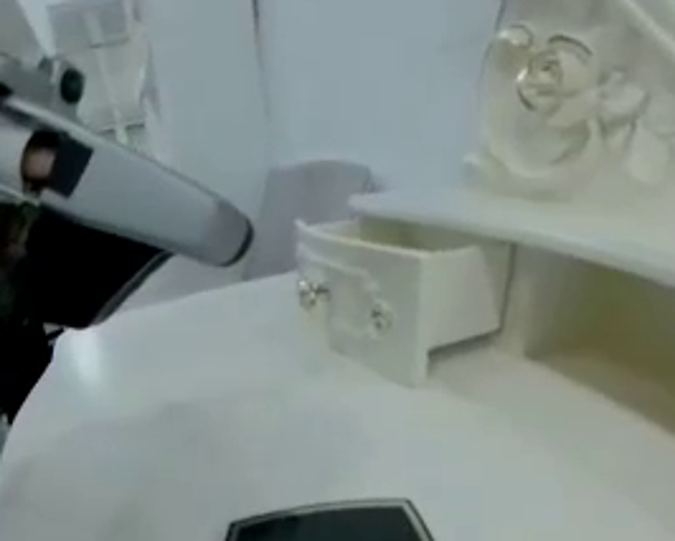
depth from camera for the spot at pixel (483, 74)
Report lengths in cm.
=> 34
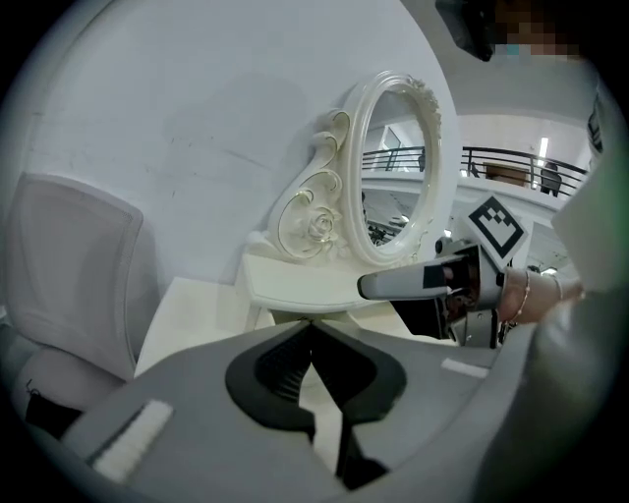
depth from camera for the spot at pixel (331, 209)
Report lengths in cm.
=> 30
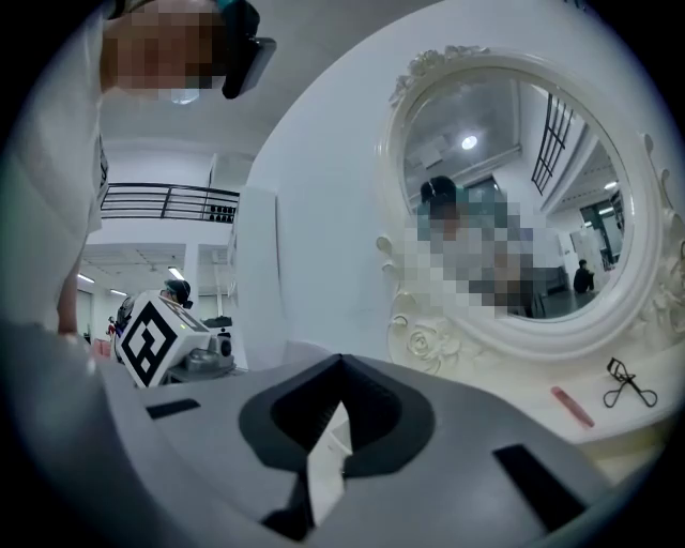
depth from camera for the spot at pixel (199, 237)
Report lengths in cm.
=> 225
